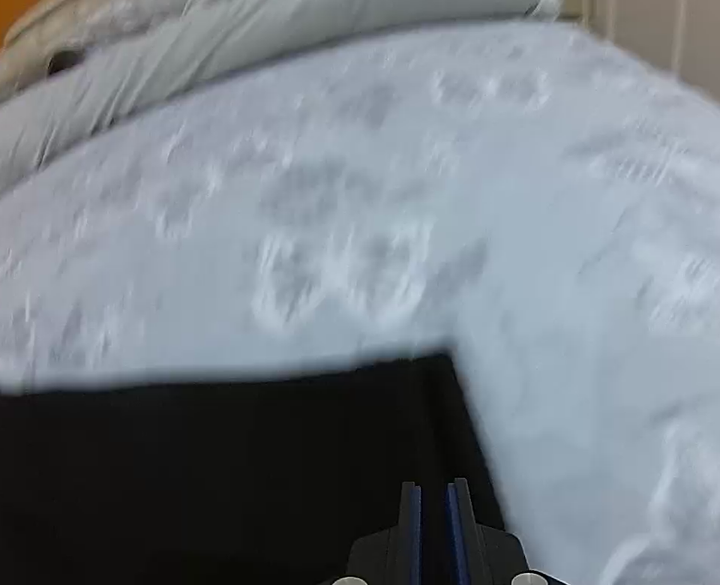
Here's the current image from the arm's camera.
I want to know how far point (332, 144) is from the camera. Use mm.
~402 mm
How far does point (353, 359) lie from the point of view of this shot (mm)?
~225 mm
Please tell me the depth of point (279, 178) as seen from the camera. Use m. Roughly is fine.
~0.38 m
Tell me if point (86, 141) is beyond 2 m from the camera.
No
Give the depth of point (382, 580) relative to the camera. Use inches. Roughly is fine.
~3 in
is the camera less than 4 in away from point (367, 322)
No
